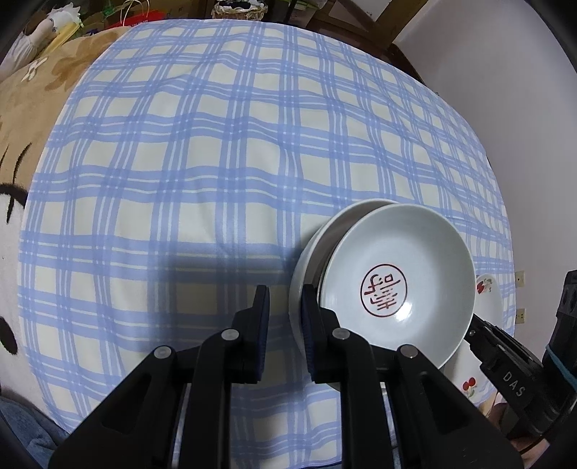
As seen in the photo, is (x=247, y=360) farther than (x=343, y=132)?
No

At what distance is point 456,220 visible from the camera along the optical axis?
215 millimetres

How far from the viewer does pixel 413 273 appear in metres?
0.144

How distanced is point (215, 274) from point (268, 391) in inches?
3.65

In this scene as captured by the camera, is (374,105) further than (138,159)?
Yes

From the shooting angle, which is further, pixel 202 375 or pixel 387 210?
pixel 387 210

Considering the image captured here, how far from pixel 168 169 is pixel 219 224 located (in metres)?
0.060

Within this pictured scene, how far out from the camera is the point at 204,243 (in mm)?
141

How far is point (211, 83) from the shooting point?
0.567ft

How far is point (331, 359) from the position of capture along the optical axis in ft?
0.224

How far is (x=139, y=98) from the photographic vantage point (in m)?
0.146

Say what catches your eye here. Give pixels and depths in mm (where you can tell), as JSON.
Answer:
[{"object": "white wall", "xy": [505, 72]}, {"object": "plain white bowl", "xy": [307, 260], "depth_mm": 118}, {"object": "tan patterned blanket", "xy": [28, 108]}, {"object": "blue checked cloth", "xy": [216, 162], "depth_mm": 155}]

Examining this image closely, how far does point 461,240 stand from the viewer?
0.120 meters

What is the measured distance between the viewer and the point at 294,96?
194 mm

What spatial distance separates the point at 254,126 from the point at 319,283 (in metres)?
0.138

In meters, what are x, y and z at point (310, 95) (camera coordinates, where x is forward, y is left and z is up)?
(0.199, -0.027, 0.147)

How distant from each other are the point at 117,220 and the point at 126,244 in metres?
0.020

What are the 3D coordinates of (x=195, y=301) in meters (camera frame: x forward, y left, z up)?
(0.132, 0.058, -0.043)
